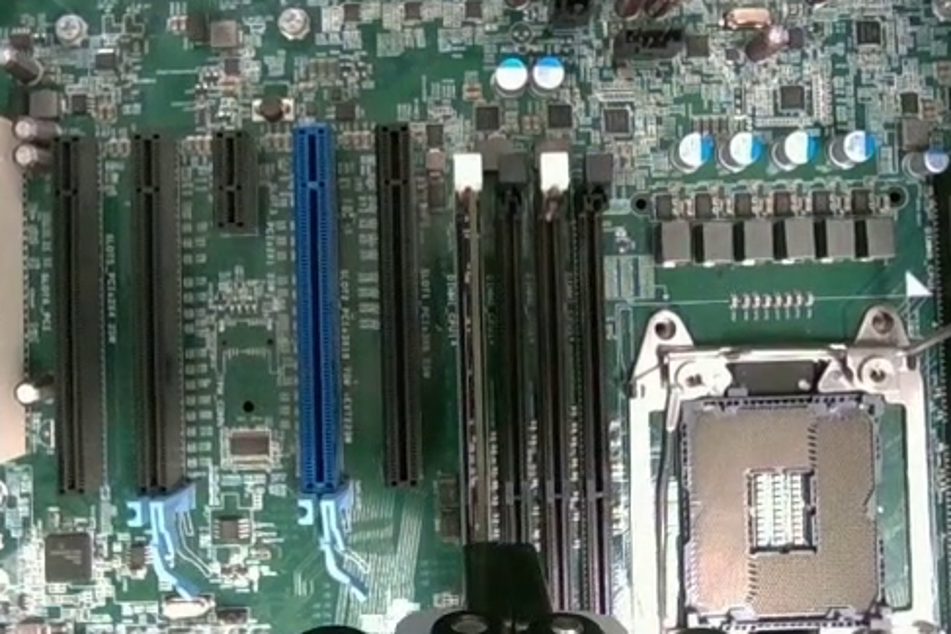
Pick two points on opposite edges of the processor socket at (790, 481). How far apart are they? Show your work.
Real size ~ 7.8 cm
Opposite edges: (629, 486), (930, 477)
Apparent size = sqrt((930 - 629)**2 + (486 - 477)**2) = 301 px
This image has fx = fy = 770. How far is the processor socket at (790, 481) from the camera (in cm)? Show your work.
Distance from the camera = focal length * real size / apparent size = 770 * 7.8 / 301 = 20.0 cm
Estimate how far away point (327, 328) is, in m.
0.19
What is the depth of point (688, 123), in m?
0.20
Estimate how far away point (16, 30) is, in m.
0.20
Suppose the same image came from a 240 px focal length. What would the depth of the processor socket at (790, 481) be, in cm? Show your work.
Distance from the camera = focal length * real size / apparent size = 240 * 7.8 / 301 = 6.2 cm
